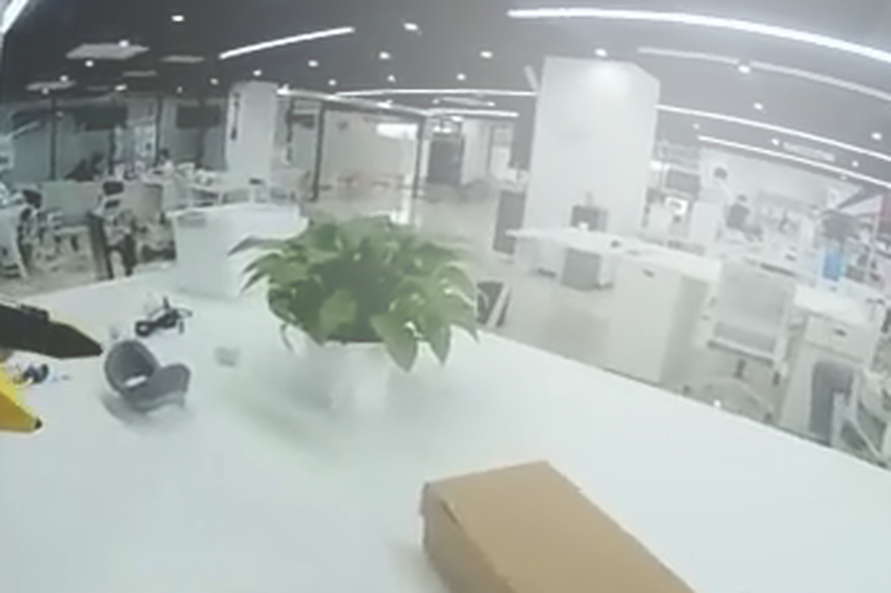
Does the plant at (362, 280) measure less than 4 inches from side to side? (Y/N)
N

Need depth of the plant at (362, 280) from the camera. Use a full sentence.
Relative to the camera, the plant at (362, 280) sits at a depth of 31.2 inches.

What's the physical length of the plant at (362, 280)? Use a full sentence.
Measured along its longest side, the plant at (362, 280) is about 14.3 inches.

